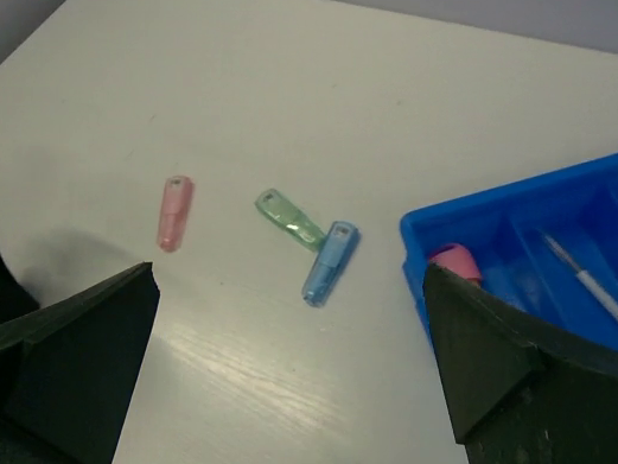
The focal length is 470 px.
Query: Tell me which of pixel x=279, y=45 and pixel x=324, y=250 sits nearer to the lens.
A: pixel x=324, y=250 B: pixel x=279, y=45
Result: A
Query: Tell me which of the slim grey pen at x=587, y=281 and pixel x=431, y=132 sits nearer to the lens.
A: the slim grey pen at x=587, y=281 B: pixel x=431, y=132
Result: A
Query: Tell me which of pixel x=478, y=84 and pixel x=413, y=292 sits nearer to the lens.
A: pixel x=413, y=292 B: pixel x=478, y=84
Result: A
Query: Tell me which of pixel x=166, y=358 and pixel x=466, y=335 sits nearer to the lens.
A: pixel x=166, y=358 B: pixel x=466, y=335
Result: B
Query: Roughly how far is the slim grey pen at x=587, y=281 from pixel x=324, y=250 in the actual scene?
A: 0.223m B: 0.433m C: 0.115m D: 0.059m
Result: A
